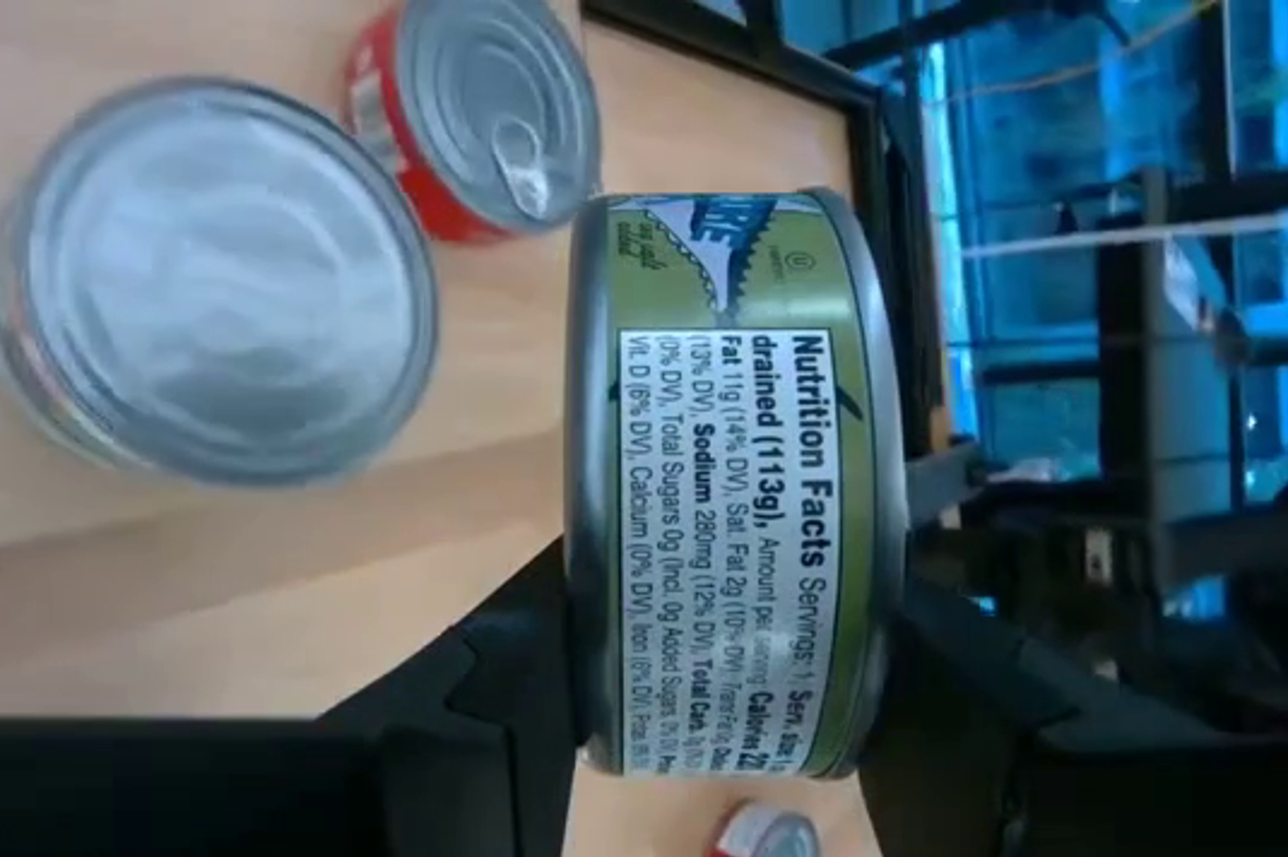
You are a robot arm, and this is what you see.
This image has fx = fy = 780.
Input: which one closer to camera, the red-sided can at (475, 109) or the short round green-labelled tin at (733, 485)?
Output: The short round green-labelled tin
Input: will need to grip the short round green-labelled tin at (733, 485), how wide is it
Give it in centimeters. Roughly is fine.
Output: Approx. 3 centimeters
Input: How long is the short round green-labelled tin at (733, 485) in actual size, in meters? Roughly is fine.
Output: Approx. 0.06 meters
